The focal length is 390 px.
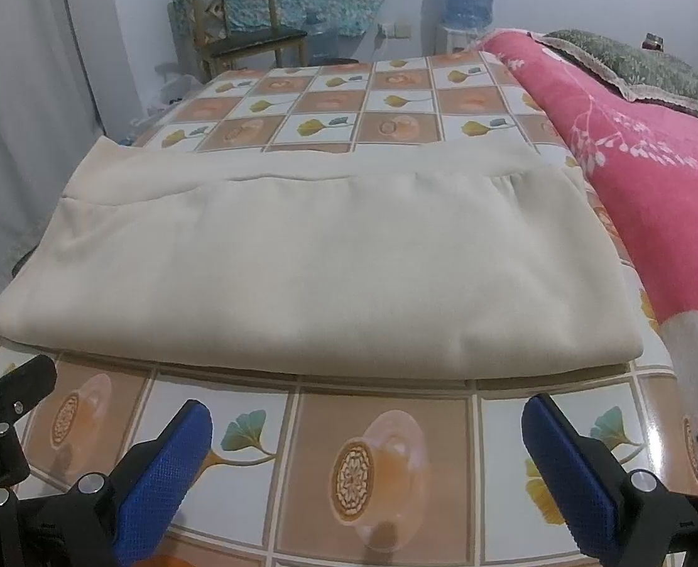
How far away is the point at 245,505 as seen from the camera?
0.166 m

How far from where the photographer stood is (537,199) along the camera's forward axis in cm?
25.4

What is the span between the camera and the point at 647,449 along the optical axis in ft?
0.471

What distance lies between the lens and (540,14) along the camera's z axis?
1472 millimetres

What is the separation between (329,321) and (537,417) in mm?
119

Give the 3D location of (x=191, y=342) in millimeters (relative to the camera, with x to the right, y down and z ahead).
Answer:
(-86, 31, 198)

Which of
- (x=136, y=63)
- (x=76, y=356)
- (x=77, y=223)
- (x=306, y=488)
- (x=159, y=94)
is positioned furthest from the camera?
(x=159, y=94)

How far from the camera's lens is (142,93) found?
152.8 cm

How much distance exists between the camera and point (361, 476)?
17.4 centimetres

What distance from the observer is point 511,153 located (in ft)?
0.962

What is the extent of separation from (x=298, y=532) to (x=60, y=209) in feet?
1.185

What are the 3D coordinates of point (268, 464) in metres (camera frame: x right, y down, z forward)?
(-0.042, 0.092, 0.181)

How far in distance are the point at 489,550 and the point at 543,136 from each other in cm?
41.7

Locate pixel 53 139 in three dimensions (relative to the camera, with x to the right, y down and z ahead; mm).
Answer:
(-1241, -608, 1187)

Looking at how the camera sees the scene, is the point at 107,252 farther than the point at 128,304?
Yes

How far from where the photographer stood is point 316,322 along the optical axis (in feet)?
0.639

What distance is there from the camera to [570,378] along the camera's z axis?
18.5cm

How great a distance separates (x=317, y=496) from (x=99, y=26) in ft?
6.576

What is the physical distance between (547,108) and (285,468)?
0.522 m

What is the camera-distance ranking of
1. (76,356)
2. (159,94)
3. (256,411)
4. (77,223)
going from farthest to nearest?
(159,94)
(77,223)
(76,356)
(256,411)

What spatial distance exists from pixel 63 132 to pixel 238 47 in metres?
0.849

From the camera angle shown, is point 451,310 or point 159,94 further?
point 159,94

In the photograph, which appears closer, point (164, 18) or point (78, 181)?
point (78, 181)
